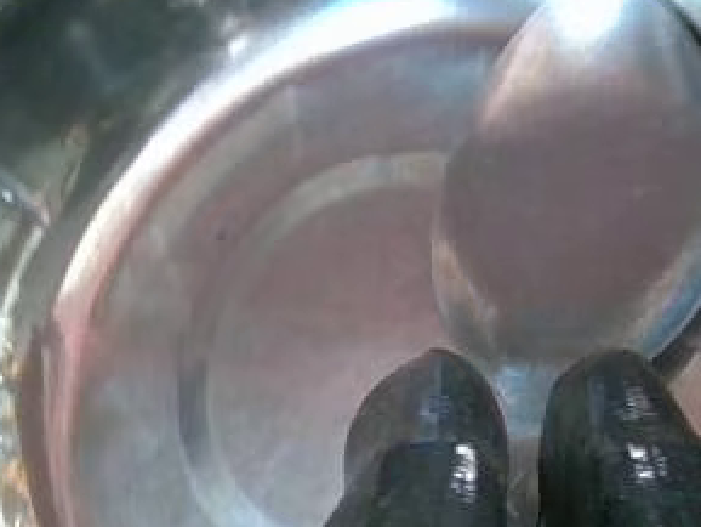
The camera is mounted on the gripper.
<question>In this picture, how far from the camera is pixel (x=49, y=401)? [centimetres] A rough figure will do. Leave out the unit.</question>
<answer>16</answer>
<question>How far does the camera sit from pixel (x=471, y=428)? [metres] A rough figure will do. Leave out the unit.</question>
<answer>0.08</answer>
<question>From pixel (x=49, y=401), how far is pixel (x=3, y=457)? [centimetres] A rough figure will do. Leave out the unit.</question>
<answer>1</answer>
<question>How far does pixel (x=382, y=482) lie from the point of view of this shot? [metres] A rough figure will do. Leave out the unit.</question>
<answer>0.07</answer>
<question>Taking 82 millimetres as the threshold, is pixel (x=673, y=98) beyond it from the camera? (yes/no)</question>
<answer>yes</answer>
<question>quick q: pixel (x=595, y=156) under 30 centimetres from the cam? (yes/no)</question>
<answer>yes</answer>
